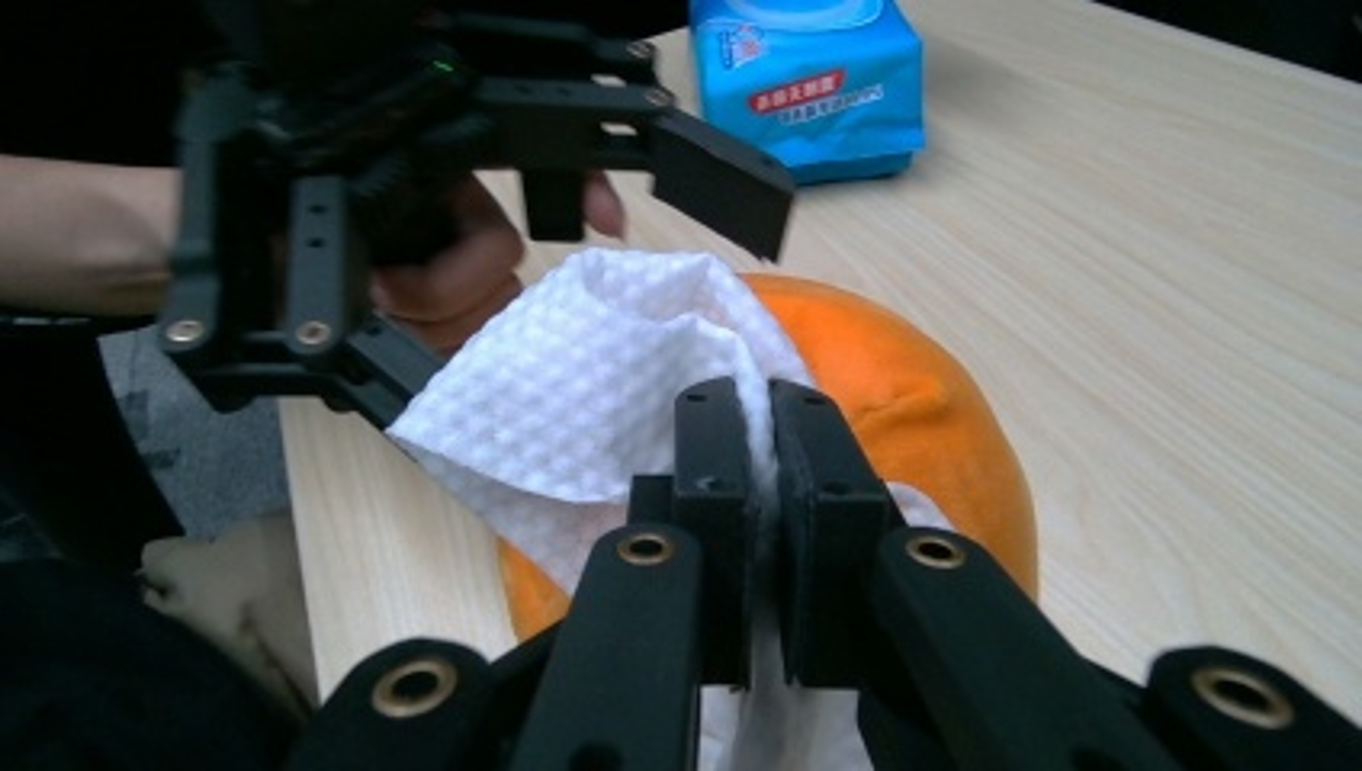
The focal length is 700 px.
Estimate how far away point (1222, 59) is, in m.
0.433
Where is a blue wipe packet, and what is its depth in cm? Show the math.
Location: (807, 62)
Opposite edges: (701, 91), (920, 91)
Size in the image = 920 - 701 = 219 px
Real size ≈ 10.8 cm
Distance = focal length * real size / size in the image = 700 * 10.8 / 219 = 34.5 cm
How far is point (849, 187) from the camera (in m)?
0.375
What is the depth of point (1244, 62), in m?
0.426
